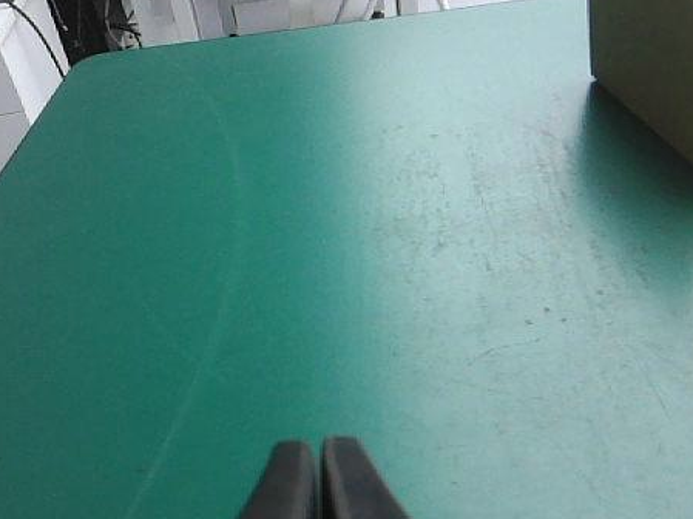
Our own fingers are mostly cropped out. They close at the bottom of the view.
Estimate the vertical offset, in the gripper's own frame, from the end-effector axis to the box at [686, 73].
up: 3.4 cm

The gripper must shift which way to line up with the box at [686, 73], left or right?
right

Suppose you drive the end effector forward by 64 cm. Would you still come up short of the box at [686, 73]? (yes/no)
no

